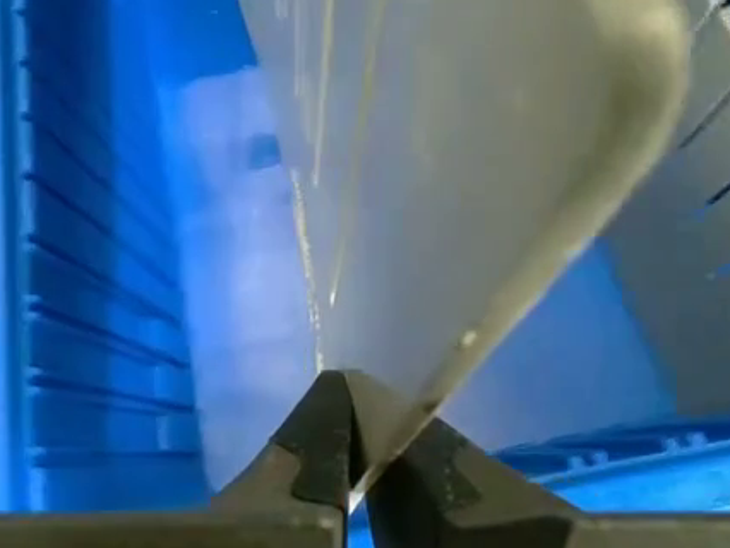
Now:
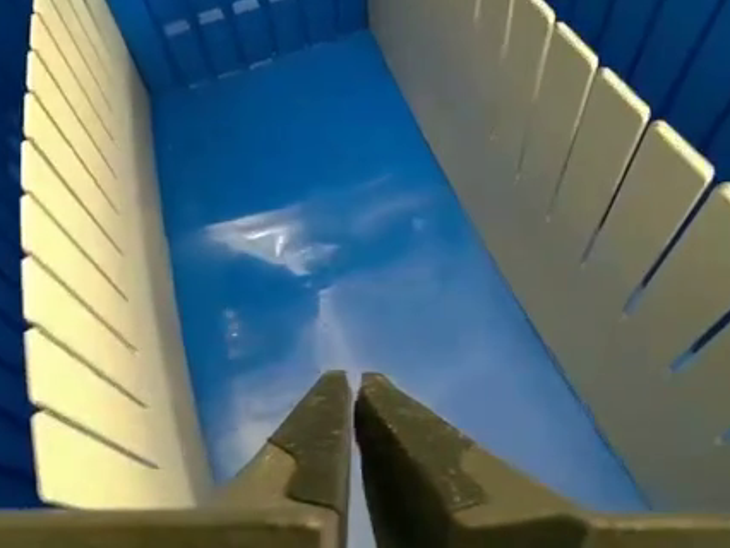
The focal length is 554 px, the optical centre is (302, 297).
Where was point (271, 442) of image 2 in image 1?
on the gripper
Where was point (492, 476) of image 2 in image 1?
on the gripper
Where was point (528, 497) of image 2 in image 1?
on the gripper
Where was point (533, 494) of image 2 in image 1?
on the gripper
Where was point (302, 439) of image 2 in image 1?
on the gripper
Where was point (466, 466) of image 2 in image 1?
on the gripper
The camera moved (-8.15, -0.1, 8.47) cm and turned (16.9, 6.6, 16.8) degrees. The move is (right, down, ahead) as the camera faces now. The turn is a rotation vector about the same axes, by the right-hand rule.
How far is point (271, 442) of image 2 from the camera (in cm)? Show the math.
In image 1: it moves with the camera, so can't triangulate
Estimated depth ≈ 7.4 cm
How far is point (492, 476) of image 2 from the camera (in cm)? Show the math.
In image 1: it moves with the camera, so can't triangulate
Estimated depth ≈ 6.4 cm
